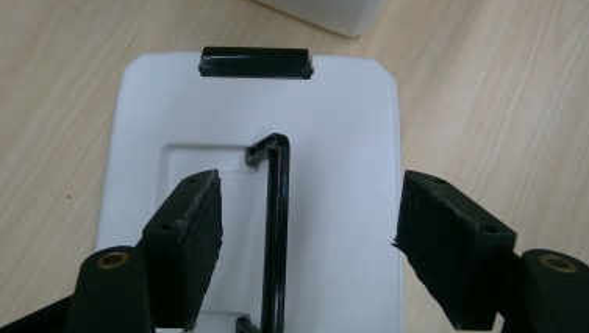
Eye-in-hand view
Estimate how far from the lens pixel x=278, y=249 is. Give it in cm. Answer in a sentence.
From the lens, pixel x=278, y=249 is about 14.9 cm away.
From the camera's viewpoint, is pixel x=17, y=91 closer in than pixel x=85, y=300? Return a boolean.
false
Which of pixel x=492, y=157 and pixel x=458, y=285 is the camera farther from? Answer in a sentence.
As for pixel x=492, y=157 and pixel x=458, y=285, the farther away is pixel x=492, y=157.
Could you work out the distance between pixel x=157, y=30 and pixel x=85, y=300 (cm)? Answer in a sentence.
Pixel x=157, y=30 and pixel x=85, y=300 are 23.4 cm apart.
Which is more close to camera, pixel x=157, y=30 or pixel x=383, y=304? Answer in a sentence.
In the depth comparison of pixel x=157, y=30 and pixel x=383, y=304, the closer one is pixel x=383, y=304.
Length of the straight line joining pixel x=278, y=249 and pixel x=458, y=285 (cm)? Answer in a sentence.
The distance separating pixel x=278, y=249 and pixel x=458, y=285 is roughly 8.6 cm.
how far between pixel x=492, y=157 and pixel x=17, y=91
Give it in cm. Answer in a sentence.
A straight line from pixel x=492, y=157 to pixel x=17, y=91 would be 33.4 cm long.
